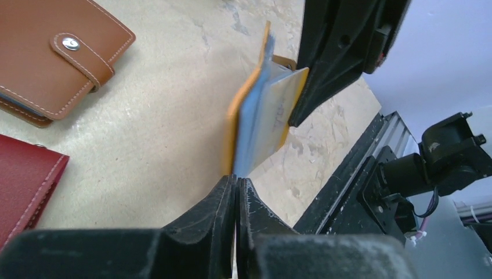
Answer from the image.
**Question:** Left or right of the gripper: the whitish card located at (282, 107)?
**Answer:** right

**Question:** What side-to-side motion aligns the claw with the light blue card located at (252, 125) in inches?
**Answer:** right by 0.4

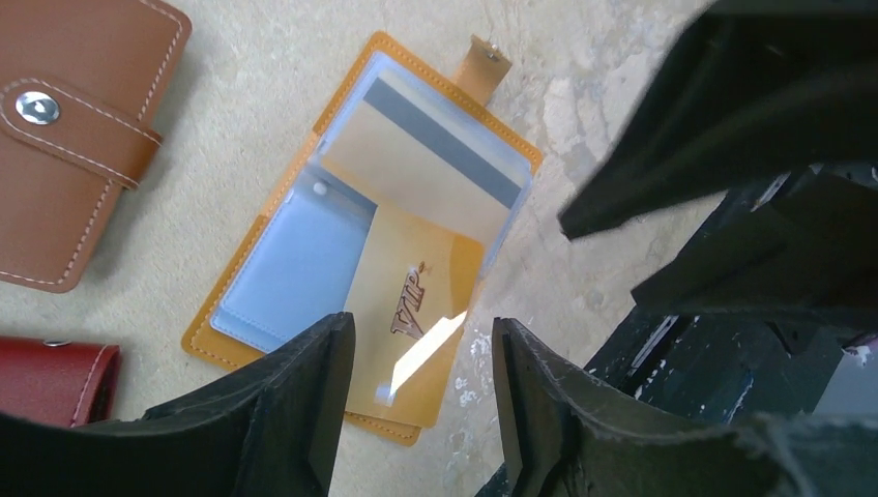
**Question:** Left or right of the gripper: the brown wallet located at (72, 136)?
**Answer:** left

**Question:** What side-to-side motion aligns the claw with the dark red wallet located at (53, 378) in inches?
**Answer:** left by 4.4

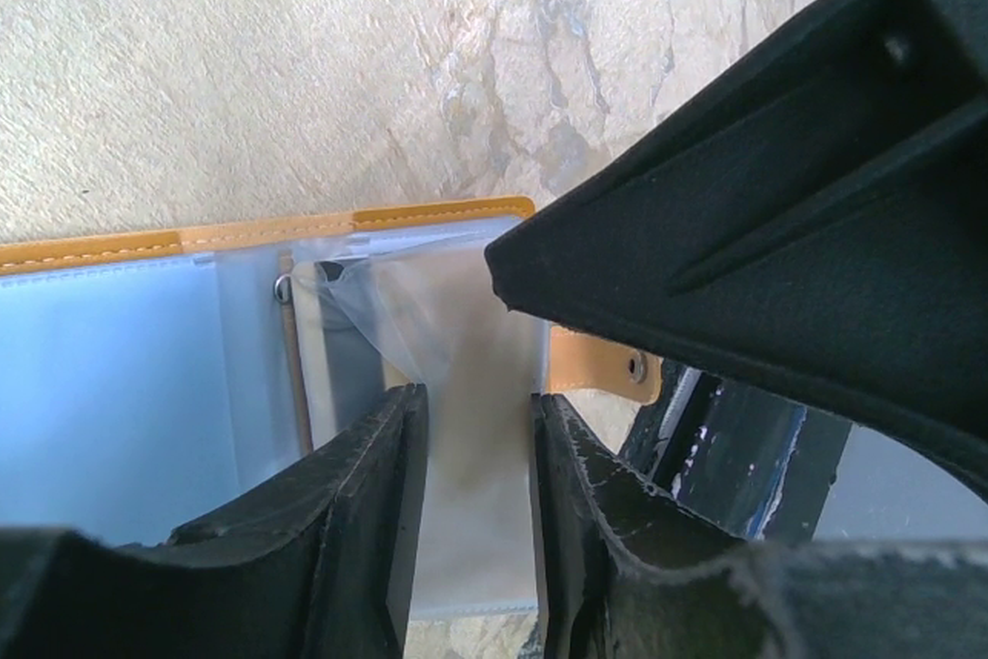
**Question:** Left or right of the gripper: the light blue card located at (66, 381)?
**Answer:** left

